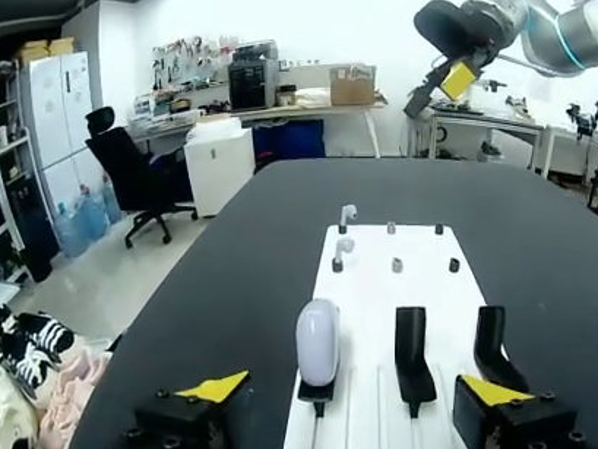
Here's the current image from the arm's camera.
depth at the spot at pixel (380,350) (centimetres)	21
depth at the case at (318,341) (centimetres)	16
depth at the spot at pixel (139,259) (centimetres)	202
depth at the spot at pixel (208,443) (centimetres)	7
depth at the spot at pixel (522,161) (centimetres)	258
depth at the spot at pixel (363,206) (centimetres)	46
